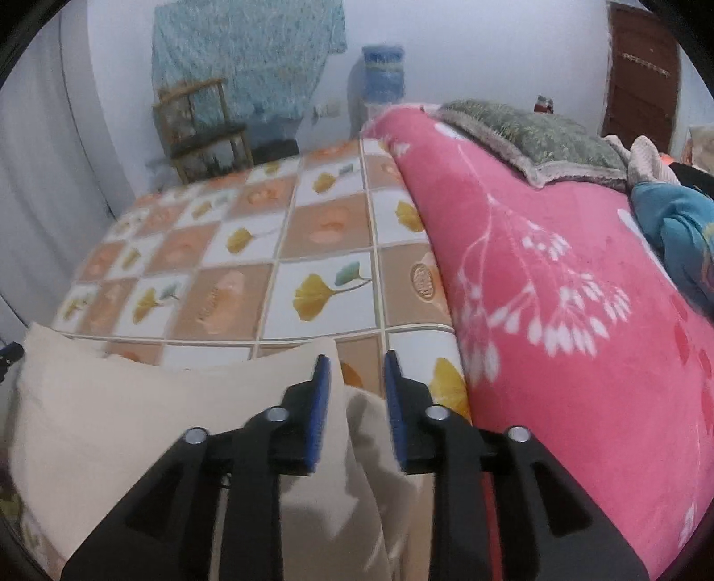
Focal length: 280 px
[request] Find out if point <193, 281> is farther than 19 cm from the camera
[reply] Yes.
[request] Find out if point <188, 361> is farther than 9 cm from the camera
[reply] Yes.
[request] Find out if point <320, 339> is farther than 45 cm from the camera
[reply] No.
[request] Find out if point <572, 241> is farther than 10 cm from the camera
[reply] Yes.
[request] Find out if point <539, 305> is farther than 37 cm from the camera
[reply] No.
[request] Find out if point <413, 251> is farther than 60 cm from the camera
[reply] No.
